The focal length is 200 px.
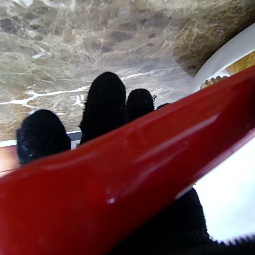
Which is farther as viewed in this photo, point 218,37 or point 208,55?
point 208,55

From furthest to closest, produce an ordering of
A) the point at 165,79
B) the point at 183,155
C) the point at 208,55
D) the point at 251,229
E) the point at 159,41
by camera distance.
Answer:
the point at 251,229, the point at 165,79, the point at 208,55, the point at 159,41, the point at 183,155

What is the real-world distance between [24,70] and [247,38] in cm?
19.9

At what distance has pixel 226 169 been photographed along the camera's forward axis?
0.576m

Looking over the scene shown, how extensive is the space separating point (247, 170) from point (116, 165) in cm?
64.5

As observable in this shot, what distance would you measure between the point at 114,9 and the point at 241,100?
0.344 ft

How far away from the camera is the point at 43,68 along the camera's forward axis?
191 millimetres

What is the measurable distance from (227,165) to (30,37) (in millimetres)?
599

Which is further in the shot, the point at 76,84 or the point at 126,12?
the point at 76,84

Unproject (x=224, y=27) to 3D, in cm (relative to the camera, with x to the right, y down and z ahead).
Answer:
(8.8, -9.0, 17.4)

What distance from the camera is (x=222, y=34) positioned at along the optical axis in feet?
0.600

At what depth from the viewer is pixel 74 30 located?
15.0 centimetres

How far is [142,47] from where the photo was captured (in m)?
0.184

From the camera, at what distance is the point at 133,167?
7.1cm

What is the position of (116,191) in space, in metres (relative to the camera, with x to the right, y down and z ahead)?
(-0.004, 0.022, 0.067)

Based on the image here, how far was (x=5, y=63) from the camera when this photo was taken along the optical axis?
175 mm

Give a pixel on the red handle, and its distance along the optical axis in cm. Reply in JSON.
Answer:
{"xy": [113, 168], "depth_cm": 6.9}

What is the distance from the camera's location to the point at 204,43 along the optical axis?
0.633 feet
